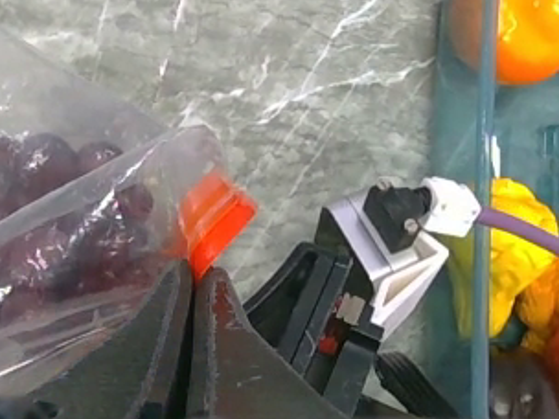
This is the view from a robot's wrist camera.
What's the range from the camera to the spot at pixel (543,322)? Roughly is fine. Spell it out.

Forty-three centimetres

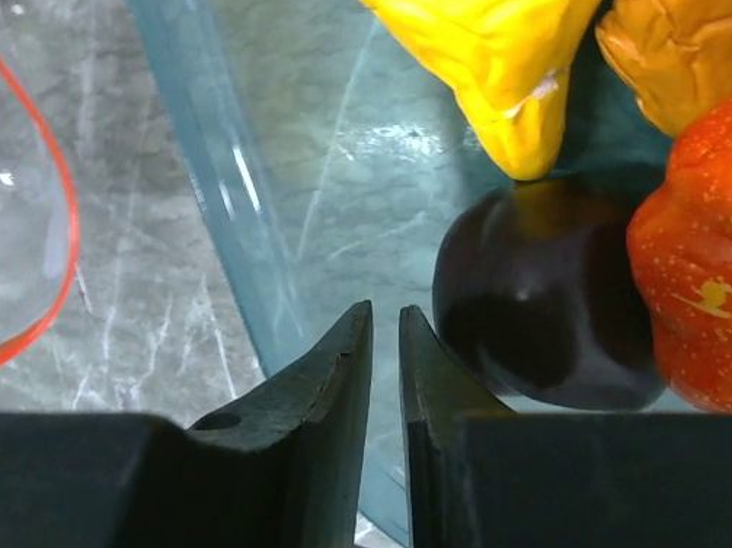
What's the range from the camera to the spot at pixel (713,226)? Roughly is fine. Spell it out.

Nine centimetres

